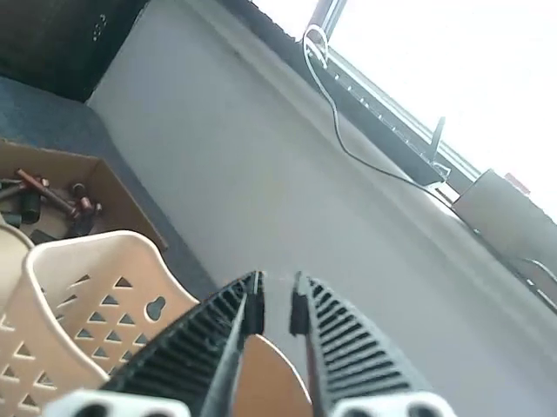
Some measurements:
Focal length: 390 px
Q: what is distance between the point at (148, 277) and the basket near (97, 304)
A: The distance is about 4.1 cm.
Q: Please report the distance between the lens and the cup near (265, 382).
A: 20.1 cm or so.
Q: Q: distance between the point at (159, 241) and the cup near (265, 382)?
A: roughly 26.7 cm
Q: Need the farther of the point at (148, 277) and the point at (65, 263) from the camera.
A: The point at (148, 277), I'd say.
